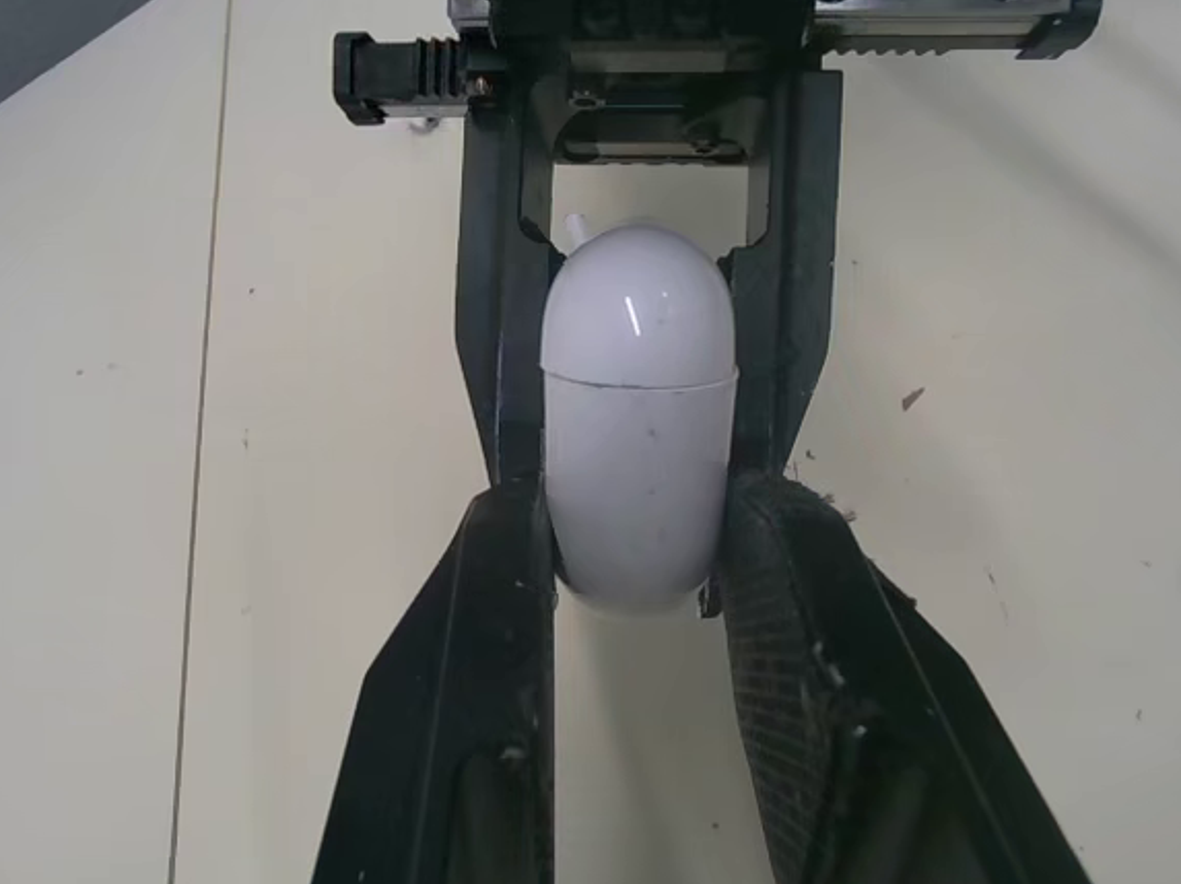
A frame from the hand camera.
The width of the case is 0.02 metres.
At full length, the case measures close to 0.04 metres.
